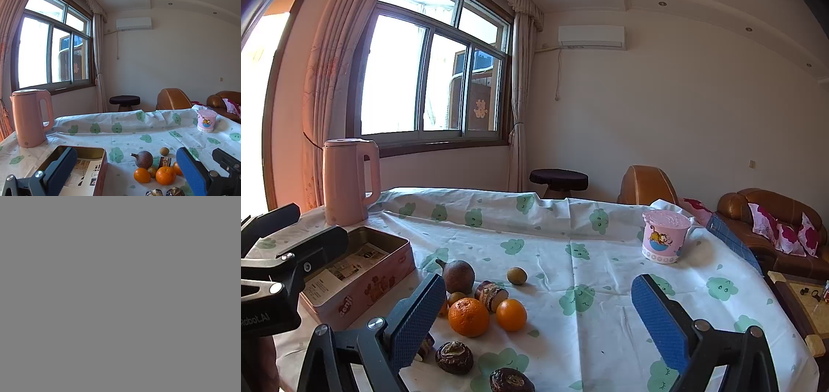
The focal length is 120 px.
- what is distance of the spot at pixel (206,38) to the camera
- 2037 millimetres.
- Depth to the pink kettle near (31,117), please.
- 358 millimetres.
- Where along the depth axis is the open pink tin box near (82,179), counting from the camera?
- 223 millimetres.
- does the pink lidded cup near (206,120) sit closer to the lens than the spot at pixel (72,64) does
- Yes.
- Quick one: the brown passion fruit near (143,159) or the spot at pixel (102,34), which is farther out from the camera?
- The spot at pixel (102,34).
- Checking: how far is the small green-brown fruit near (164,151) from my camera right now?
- 308 millimetres.
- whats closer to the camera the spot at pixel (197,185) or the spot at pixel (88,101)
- The spot at pixel (197,185).
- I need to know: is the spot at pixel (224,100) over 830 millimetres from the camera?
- Yes.
